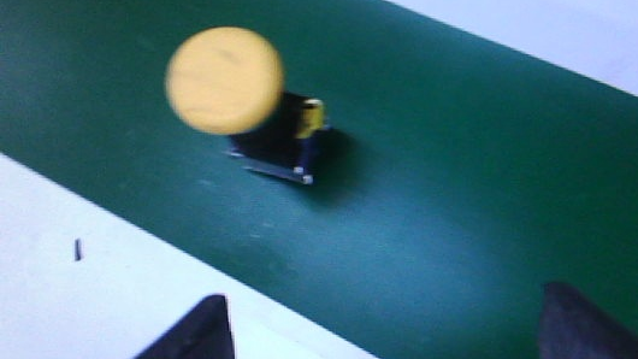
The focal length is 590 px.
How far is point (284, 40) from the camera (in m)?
0.279
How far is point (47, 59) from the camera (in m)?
0.290
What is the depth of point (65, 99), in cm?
28.3
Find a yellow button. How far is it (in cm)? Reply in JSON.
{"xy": [225, 71], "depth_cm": 18.9}
